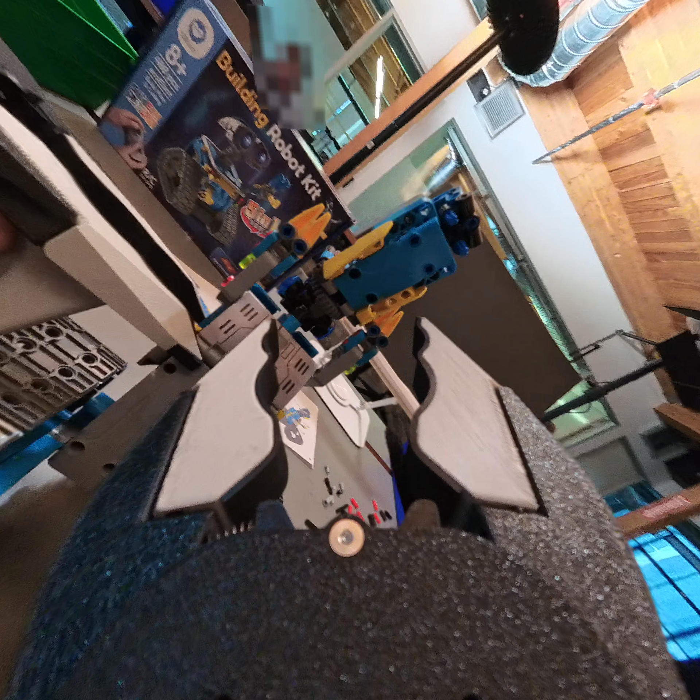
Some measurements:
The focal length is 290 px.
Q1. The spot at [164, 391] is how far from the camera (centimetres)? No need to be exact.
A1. ~14 centimetres

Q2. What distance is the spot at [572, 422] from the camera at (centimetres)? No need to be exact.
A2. ~454 centimetres

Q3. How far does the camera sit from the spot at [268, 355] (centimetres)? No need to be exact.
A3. ~10 centimetres

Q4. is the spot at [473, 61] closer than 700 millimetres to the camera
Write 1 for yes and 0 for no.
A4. 0

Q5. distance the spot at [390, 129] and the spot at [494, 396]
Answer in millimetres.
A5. ~1655 millimetres

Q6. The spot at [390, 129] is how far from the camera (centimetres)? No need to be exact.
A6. ~137 centimetres

